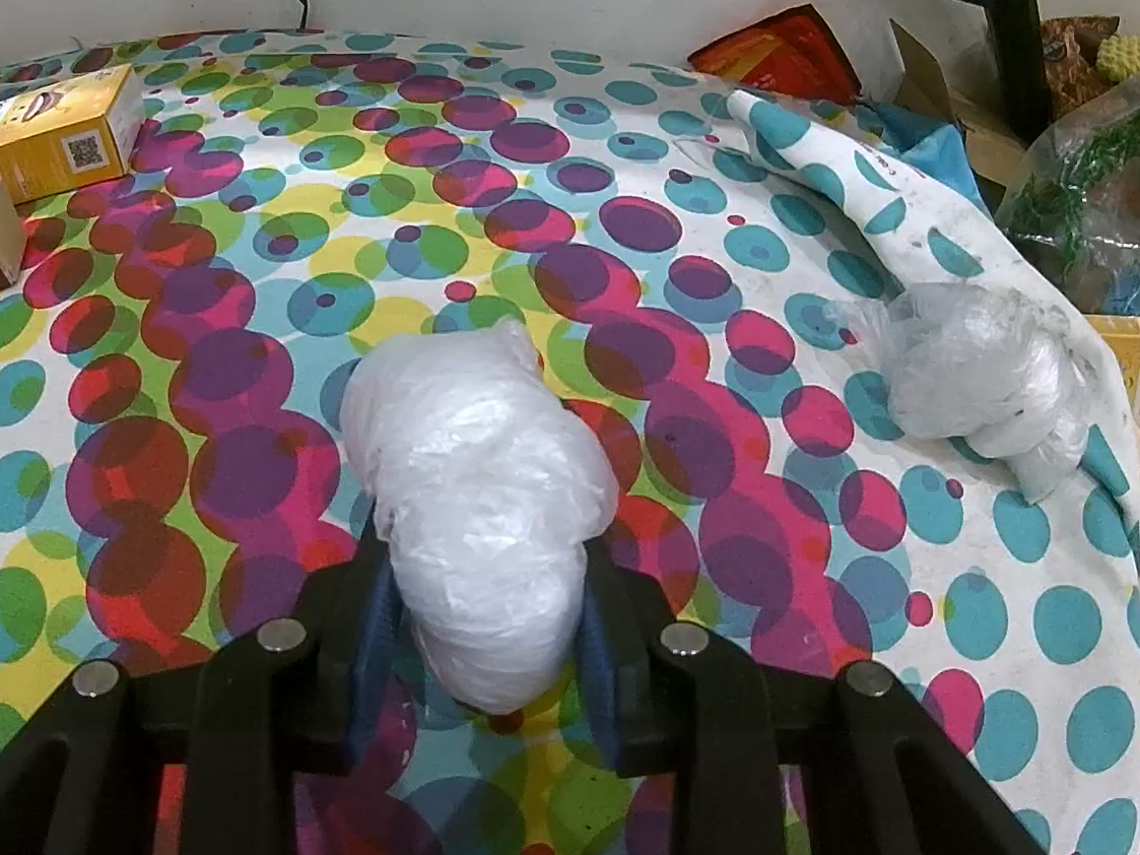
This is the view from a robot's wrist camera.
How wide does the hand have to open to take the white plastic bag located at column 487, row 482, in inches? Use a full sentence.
The white plastic bag located at column 487, row 482 is approximately 1.5 inches in width.

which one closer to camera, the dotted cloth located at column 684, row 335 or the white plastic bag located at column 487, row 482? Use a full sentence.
Comparing how far the dotted cloth located at column 684, row 335 and the white plastic bag located at column 487, row 482 are from the camera, the nearer is the white plastic bag.

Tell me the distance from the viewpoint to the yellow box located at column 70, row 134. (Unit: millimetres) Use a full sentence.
The distance from the camera to the yellow box located at column 70, row 134 is 190 millimetres.

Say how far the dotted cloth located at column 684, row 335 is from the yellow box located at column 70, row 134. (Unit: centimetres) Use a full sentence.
The distance of the dotted cloth located at column 684, row 335 from the yellow box located at column 70, row 134 is about 22.8 centimetres.

